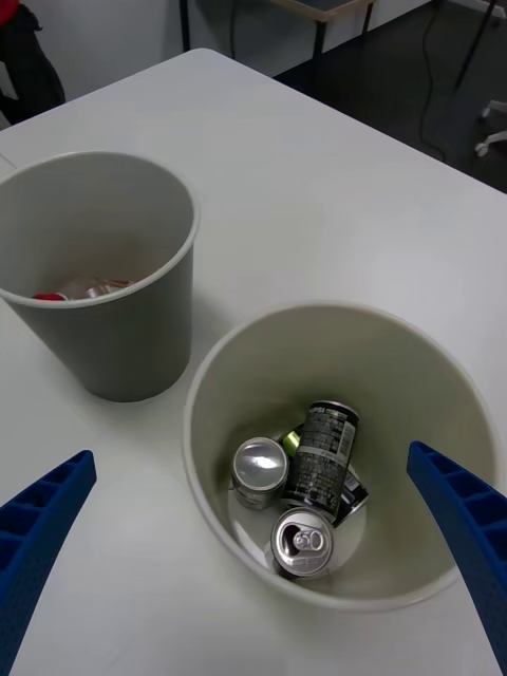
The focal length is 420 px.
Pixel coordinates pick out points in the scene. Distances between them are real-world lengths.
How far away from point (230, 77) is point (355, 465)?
96.9 cm

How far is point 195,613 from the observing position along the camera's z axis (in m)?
0.40

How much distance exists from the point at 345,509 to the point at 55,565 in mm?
299

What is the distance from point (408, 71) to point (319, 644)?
3.50 metres

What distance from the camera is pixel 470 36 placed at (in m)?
3.34

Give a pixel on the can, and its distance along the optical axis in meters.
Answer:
(302, 542), 0.341 meters

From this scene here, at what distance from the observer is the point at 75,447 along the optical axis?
48.4cm

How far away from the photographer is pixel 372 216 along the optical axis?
0.74 metres

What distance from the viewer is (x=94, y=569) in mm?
414

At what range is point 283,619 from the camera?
0.40 metres

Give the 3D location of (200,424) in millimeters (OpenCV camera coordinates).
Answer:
(-36, 61, 307)

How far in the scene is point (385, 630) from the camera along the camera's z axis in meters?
0.40

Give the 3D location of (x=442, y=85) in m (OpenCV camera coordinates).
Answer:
(1.320, -1.754, 2.803)

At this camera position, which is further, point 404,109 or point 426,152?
point 404,109

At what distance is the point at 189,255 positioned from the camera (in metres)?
0.38

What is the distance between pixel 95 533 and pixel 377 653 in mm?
300

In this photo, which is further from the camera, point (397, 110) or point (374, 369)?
point (397, 110)

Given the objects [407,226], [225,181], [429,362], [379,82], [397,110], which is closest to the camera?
[429,362]
